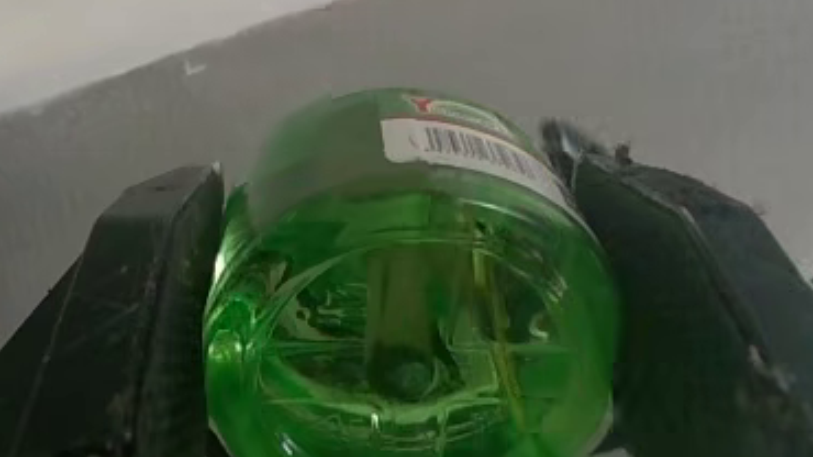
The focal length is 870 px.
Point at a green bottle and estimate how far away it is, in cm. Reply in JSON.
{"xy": [348, 374], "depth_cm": 8.7}
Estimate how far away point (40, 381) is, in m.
0.063
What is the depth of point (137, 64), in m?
0.683
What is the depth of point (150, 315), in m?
0.068
